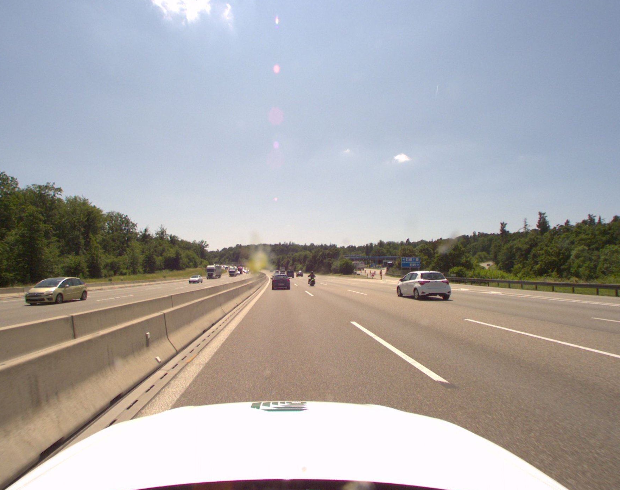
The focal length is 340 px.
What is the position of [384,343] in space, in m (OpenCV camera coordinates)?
(1.53, 2.06, 7.27)

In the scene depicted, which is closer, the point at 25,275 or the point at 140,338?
the point at 140,338

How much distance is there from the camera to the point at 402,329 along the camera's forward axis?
357 inches

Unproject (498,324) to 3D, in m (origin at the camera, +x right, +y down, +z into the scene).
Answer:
(5.00, 2.15, 9.66)

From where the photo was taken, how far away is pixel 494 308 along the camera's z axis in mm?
13567

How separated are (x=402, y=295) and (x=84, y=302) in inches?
766

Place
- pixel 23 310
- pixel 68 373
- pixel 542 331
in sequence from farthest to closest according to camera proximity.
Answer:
pixel 23 310, pixel 542 331, pixel 68 373

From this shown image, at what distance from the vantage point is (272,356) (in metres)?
6.11

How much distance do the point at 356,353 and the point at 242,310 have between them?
8160mm

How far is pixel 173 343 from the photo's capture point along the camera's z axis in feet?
20.6

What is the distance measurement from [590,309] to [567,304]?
1.82 metres

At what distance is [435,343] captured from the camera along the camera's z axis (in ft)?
23.8

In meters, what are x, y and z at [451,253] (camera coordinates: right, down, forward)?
(24.26, 1.78, 62.53)

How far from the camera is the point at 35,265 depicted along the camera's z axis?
61685 mm

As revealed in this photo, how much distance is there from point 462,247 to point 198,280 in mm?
47796

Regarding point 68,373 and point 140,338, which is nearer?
point 68,373

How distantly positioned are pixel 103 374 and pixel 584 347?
8268 millimetres

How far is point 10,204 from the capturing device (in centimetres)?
7350

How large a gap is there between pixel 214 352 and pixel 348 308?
869 centimetres

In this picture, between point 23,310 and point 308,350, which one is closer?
point 308,350

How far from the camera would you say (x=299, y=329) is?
904 cm

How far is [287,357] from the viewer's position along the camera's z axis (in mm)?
5998

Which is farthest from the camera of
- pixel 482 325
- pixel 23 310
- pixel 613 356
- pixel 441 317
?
pixel 23 310
